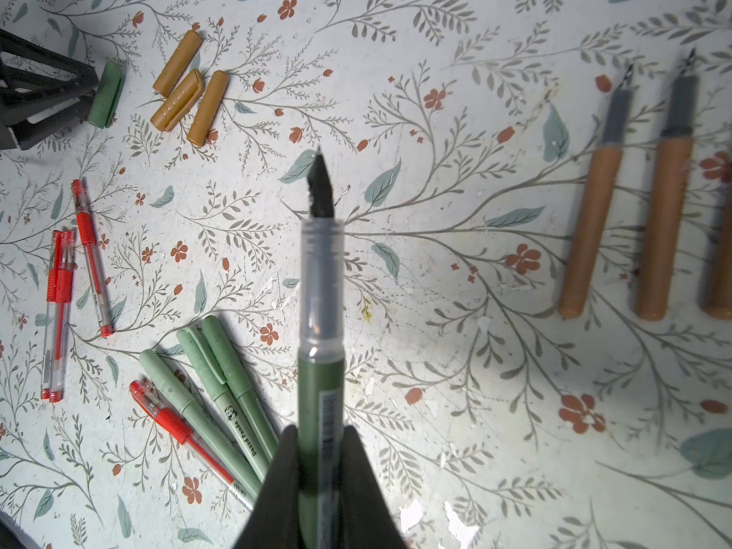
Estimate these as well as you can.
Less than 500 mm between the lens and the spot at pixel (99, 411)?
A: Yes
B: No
A: Yes
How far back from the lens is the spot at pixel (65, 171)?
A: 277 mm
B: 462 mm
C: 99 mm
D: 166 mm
A: 277 mm
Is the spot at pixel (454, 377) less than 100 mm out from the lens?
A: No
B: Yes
A: No
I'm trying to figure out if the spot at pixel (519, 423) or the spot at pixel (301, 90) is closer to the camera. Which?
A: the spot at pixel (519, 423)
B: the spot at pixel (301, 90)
A: the spot at pixel (519, 423)
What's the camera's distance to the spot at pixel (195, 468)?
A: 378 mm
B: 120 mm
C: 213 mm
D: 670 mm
C: 213 mm
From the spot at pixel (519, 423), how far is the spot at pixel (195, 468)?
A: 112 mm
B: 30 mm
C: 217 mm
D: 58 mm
C: 217 mm
